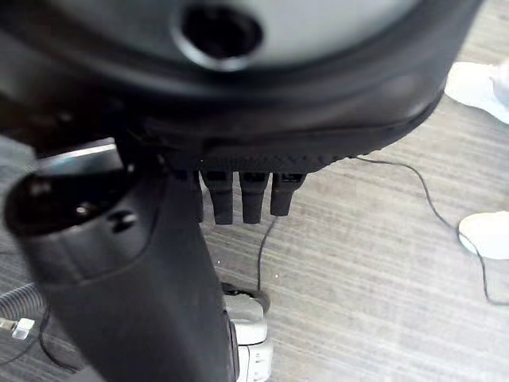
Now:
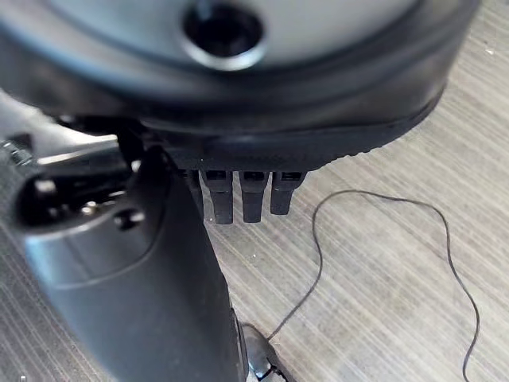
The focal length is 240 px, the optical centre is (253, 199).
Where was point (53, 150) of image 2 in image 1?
moved
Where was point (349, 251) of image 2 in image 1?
[357, 231]
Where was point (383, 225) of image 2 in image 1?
[375, 194]
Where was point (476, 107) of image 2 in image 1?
hidden
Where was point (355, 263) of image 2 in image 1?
[368, 239]
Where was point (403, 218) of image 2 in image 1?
[388, 181]
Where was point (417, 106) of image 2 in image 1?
on the gripper
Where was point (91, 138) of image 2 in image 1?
moved
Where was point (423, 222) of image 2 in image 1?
[405, 178]
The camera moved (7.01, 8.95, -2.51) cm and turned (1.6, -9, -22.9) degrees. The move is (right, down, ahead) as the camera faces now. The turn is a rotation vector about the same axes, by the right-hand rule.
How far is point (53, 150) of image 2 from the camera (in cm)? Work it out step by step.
In image 1: it moved, so can't triangulate
Depth ≈ 4.8 cm
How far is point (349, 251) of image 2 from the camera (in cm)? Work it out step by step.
In image 1: (357, 231)
Lens distortion: small
Corrected for the turn = (357, 231) rotated by (-1.6, 9, 22.9) degrees = (381, 290)
Parallax in y = 290 - 251 = 39 px
Pixels from centre = 290 - 199 = 91 px
Depth = (focal length · move down - pixels from centre · move ahead) / parallax = (240 · 8.95 - 91 · (-2.51)) / 39 = (2148 - (-228.41)) / 39 = 2376.41 / 39 = 60.9 cm
